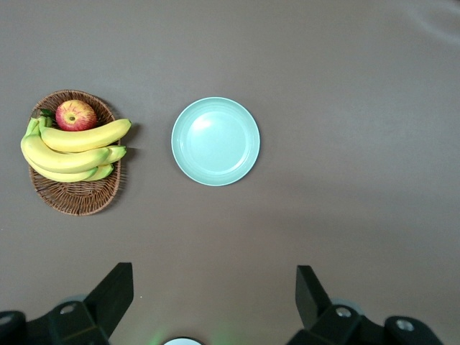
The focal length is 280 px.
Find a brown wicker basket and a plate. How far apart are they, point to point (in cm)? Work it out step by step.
Brown wicker basket: pixel (82, 198), depth ≈ 66.0 cm
Plate: pixel (216, 136), depth ≈ 64.6 cm
Difference across the image ≈ 35.2 cm
Depth difference = 66.0 - 64.6 = 1.4 cm
Total distance = √(difference across the image² + depth difference²) = √(35.2² + 1.4²) = 35.2 cm
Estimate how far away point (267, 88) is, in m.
0.636
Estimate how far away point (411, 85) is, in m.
0.641
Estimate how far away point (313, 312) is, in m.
0.118
